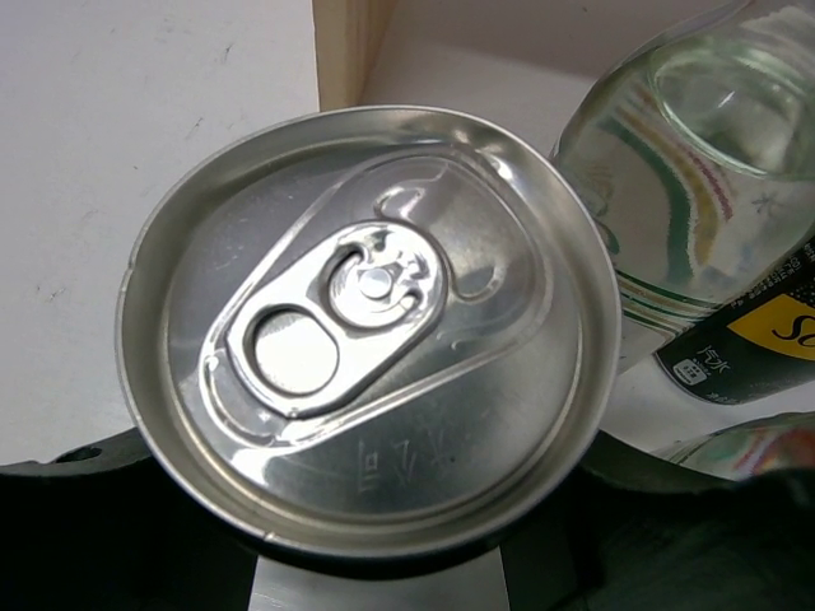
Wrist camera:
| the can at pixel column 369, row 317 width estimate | 8.4 centimeters |
